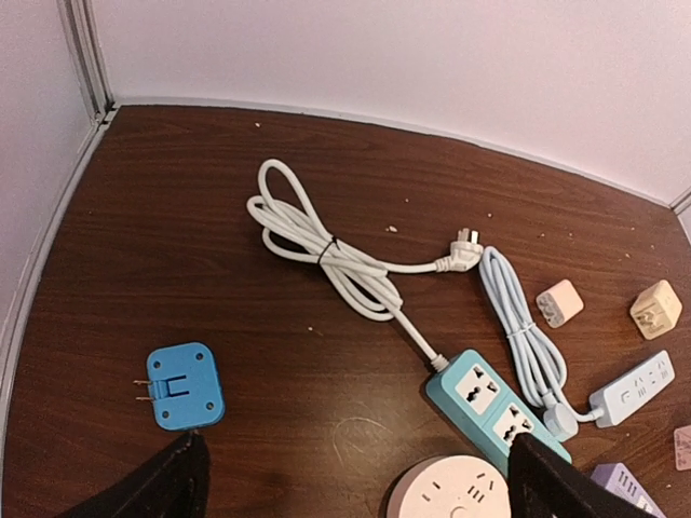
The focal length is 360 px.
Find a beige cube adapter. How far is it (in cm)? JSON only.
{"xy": [559, 302], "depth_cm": 35.5}
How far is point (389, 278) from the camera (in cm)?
35.4
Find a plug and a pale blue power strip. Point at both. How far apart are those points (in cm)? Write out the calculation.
Plug: pixel (464, 258), depth: about 35.9 cm
Pale blue power strip: pixel (466, 391), depth: about 28.1 cm
Difference in the image plane: about 11.4 cm
Depth difference = 35.9 - 28.1 = 7.8 cm
Distance = sqrt(difference in the image plane^2 + depth difference^2) = sqrt(11.4^2 + 7.8^2) = 13.8 cm
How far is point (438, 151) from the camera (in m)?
0.469
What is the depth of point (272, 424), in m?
0.264
